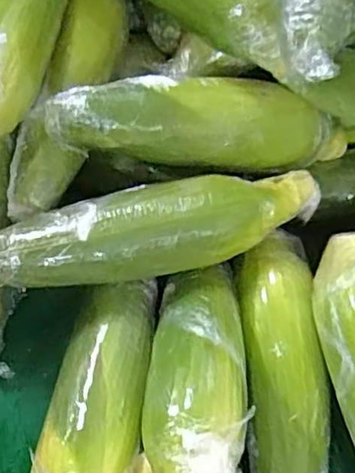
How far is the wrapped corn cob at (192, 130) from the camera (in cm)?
42.0
